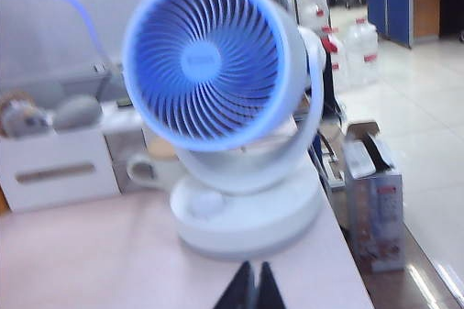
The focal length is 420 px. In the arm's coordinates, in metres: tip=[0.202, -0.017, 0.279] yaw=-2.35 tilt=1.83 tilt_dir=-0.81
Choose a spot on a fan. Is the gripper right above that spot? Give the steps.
Fan: at (219, 97)
Spot straight below the gripper: below the image
Gap right in the image ~ -0.086 m
Gap up in the image ~ 0.355 m
Image right, in the arm's axes = (cos(yaw), sin(yaw)) = (cos(-2.35), sin(-2.35)) = (-0.703, -0.711)
Image up, in the arm's axes = (-sin(yaw), cos(yaw)) = (0.711, -0.703)
Move = gap right * image right + gap up * image up = -0.086 * (-0.703, -0.711) + 0.355 * (0.711, -0.703) = (0.313, -0.188) m
Goal = tip + move = (0.202, -0.017) + (0.313, -0.188) = (0.515, -0.205) m
Length of the move = sqrt(0.313**2 + (-0.188)**2) = 0.365 m
Lined up (within 0.02 m)? 0.365 >= 0.02, so no
